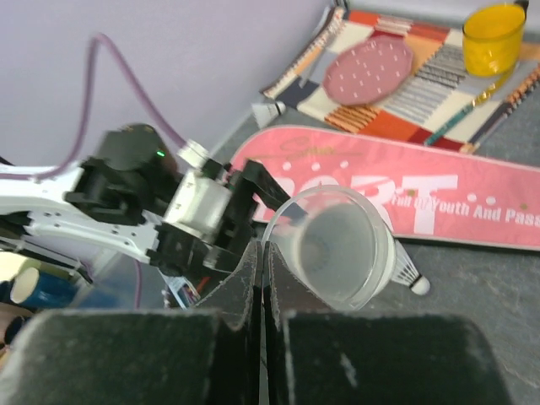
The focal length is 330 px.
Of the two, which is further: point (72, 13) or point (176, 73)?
point (176, 73)

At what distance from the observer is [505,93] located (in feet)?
1.84

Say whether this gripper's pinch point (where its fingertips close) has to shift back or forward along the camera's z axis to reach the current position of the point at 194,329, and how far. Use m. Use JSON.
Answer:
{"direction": "back", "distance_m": 0.115}

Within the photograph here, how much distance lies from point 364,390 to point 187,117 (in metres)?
0.87

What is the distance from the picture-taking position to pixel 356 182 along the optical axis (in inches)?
23.56

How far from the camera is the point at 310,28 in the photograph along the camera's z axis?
92.4 cm

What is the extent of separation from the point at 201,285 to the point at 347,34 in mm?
706

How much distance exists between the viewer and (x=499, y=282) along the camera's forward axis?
1.459ft

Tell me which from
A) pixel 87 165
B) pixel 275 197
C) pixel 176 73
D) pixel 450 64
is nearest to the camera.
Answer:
pixel 275 197

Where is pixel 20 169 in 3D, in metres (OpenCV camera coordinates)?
(-0.326, -0.045, 0.430)

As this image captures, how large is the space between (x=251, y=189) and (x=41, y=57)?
21.53 inches

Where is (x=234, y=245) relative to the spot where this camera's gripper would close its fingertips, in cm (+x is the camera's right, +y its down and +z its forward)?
(-3.6, 2.6, 21.2)

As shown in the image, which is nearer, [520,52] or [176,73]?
[520,52]

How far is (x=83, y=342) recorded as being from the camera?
0.03m

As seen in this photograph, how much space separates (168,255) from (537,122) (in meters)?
0.64

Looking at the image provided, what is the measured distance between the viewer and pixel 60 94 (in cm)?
65.6

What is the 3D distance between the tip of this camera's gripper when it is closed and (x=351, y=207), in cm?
7.5

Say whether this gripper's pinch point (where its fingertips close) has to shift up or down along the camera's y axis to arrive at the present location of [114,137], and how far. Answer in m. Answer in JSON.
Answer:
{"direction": "up", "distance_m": 0.084}

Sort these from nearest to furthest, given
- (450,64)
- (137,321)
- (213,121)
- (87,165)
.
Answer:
1. (137,321)
2. (87,165)
3. (450,64)
4. (213,121)

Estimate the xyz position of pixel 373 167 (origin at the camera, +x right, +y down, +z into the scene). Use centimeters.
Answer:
(18.9, -6.5, 59.4)

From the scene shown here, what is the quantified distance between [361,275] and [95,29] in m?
0.70

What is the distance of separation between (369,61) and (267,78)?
293 millimetres

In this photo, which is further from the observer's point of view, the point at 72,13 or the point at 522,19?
the point at 72,13

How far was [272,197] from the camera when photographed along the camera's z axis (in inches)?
13.78

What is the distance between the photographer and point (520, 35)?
533 millimetres

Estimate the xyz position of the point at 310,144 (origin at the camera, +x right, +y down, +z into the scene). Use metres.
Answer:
(0.089, -0.123, 0.695)

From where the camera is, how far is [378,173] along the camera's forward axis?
1.916 ft
